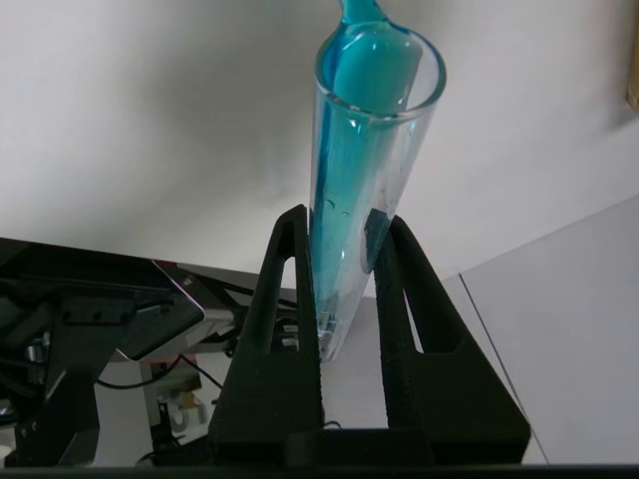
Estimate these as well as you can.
If I'm looking through this camera, how far away is the point at (182, 92)? Reply in plain English.
Answer: In this image, the depth of the point at (182, 92) is roughly 197 millimeters.
How far is the point at (243, 177) from me, looking through this camera? Reply in plain English.
Answer: The z-distance from the camera to the point at (243, 177) is 276 millimeters.
How far away does the point at (343, 386) sit from the point where this was shot? Reply in plain English.
Answer: Along the camera's viewing axis, the point at (343, 386) is 907 millimeters out.
How far into the scene is the point at (11, 282), counting from the camera? Reply in plain English.
Answer: From the viewpoint of this photo, the point at (11, 282) is 341 millimeters away.
